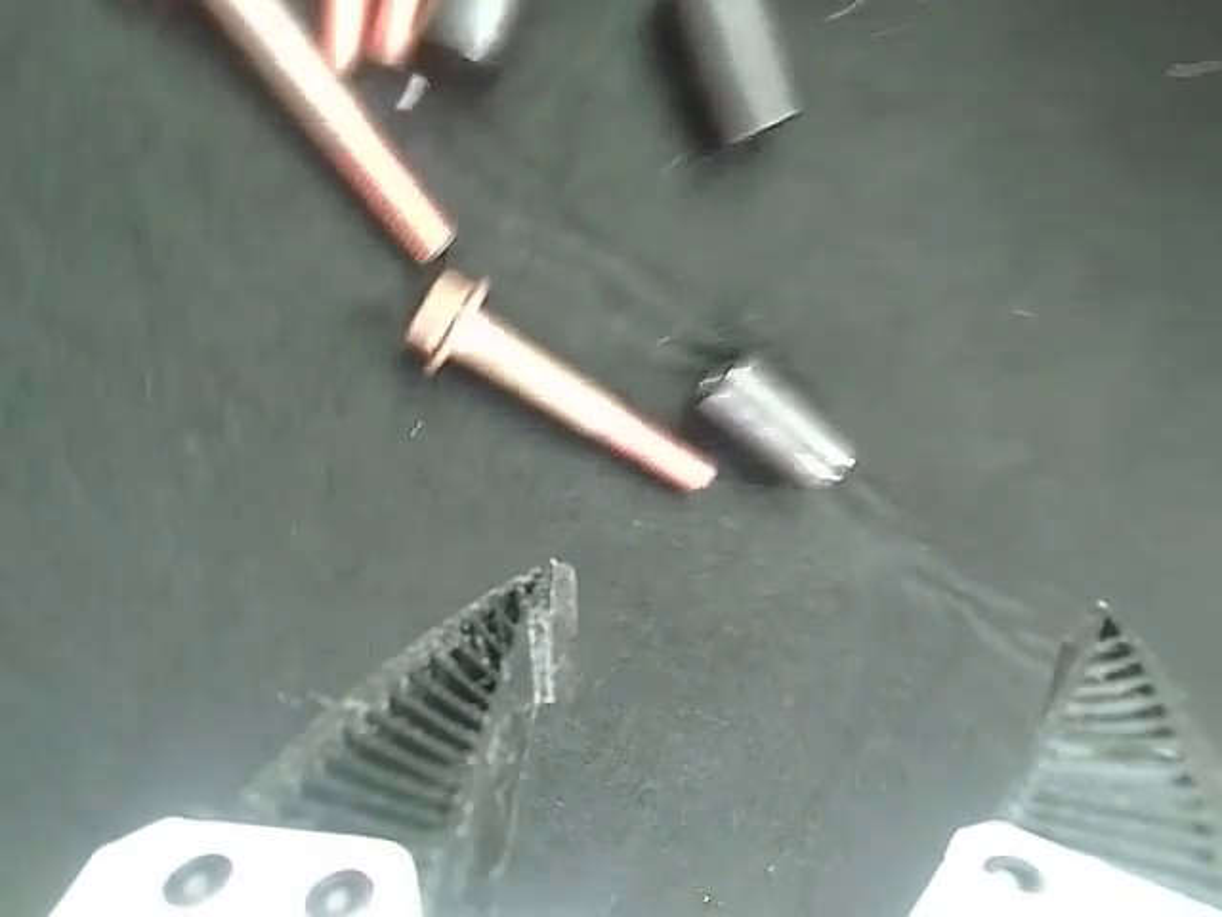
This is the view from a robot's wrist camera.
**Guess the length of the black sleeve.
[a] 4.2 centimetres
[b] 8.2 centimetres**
a

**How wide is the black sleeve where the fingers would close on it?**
1.8 centimetres

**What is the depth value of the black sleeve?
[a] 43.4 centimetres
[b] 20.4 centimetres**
b

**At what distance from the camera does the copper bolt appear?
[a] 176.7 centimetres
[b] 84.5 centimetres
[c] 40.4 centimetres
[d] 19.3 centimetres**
d

